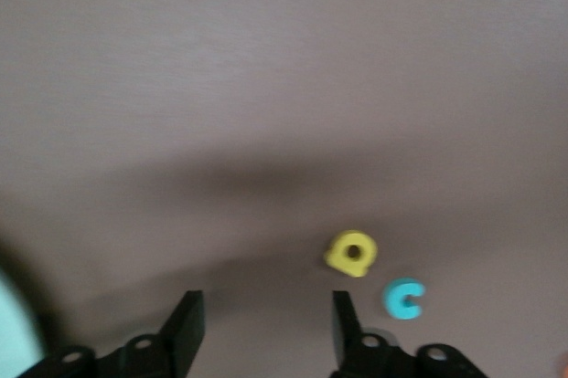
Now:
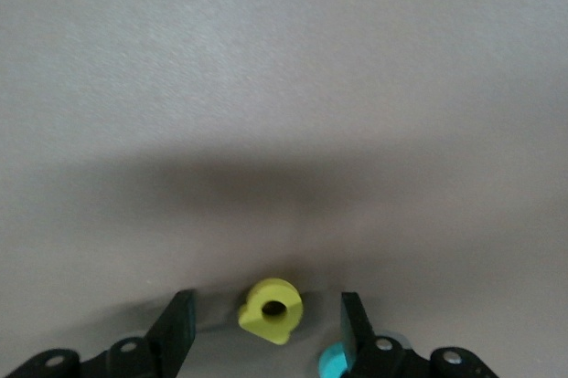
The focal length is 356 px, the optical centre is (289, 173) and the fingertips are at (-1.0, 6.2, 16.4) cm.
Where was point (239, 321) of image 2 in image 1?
[326, 262]
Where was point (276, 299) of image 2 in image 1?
[354, 243]
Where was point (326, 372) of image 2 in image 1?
[390, 301]
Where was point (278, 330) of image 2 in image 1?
[356, 266]
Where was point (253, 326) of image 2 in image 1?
[337, 264]
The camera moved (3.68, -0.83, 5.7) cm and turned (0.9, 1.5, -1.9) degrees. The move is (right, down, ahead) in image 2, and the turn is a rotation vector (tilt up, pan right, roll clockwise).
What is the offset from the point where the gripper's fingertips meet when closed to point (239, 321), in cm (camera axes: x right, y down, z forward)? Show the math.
Match in image 1: (326, 262)
Lens distortion: small
Without the rotation = (326, 262) rotated by (-0.9, -1.5, 1.9) degrees = (314, 269)
Disparity in x = 314 - 239 = 75 px
Pixels from centre = 314 - 289 = 25 px
Depth = (focal length * move right - pixels from centre * move ahead) / disparity = (356 * 3.68 - 25 * 5.7) / 75 = (1310.08 - 142.5) / 75 = 1167.58 / 75 = 15.6 cm
Right of the camera = (x - centre x) * depth / focal length = (239 - 289) * 15.6 / 356 = -2.2 cm
Down from the camera = (y - centre y) * depth / focal length = (321 - 173) * 15.6 / 356 = 6.5 cm
Offset = (right, down, depth) - fingertips = (-2.2, 6.5, 15.6) - (-1.0, 6.2, 16.4) = (-1.2, 0.3, -0.8) cm
Would the fingertips close on that exact spot? yes
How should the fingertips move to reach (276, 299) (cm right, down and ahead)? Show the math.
Match in image 1: (354, 243)
Lens distortion: small
Without the rotation = (354, 243) rotated by (-0.9, -1.5, 1.9) degrees = (342, 250)
Disparity in x = 342 - 276 = 66 px
Pixels from centre = 342 - 289 = 53 px
Depth = (focal length * move right - pixels from centre * move ahead) / disparity = (356 * 3.68 - 53 * 5.7) / 66 = (1310.08 - 302.1) / 66 = 1007.98 / 66 = 15.3 cm
Right of the camera = (x - centre x) * depth / focal length = (276 - 289) * 15.3 / 356 = -0.6 cm
Down from the camera = (y - centre y) * depth / focal length = (299 - 173) * 15.3 / 356 = 5.4 cm
Offset = (right, down, depth) - fingertips = (-0.6, 5.4, 15.3) - (-1.0, 6.2, 16.4) = (0.4, -0.8, -1.1) cm
Would the fingertips close on that exact spot? yes
